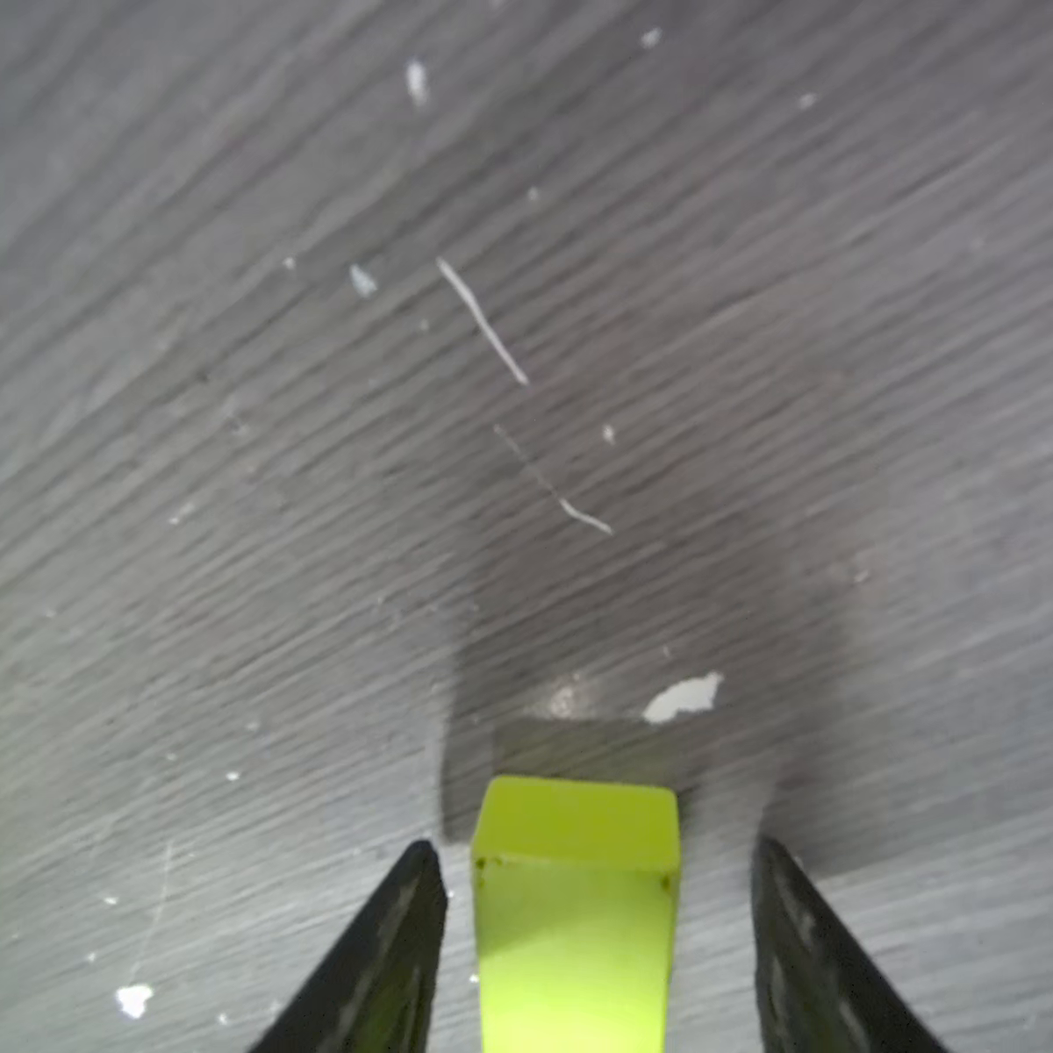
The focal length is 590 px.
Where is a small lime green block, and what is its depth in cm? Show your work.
Location: (574, 846)
Endpoints: (476, 914), (676, 914)
Size in pixels = 676 − 476 = 200 px
Real size ≈ 2.8 cm
Depth = focal length × real size / size in pixels = 590 × 2.8 / 200 = 8.3 cm
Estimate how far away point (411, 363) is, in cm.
7.5
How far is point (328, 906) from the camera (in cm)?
10.9
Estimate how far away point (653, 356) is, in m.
0.07
